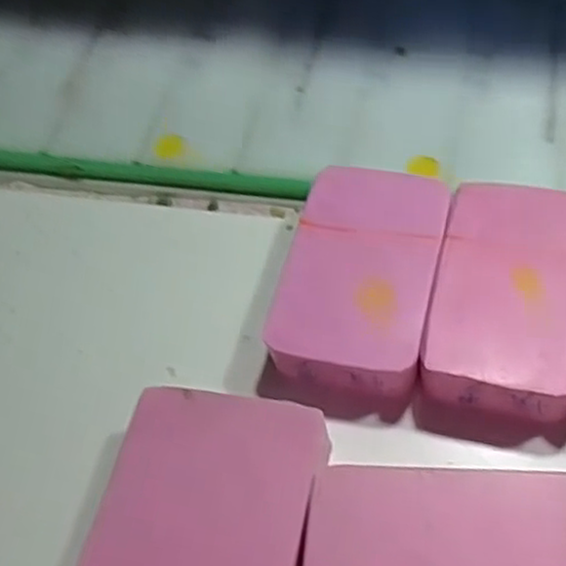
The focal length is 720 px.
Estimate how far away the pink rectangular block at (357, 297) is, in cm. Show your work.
Edges: (376, 169), (331, 390)
Real size ≈ 7.0 cm
Size in the image = √((376 − 331)² + (390 − 169)²) = 226 px
Depth = focal length × real size / size in the image = 720 × 7.0 / 226 = 22.3 cm
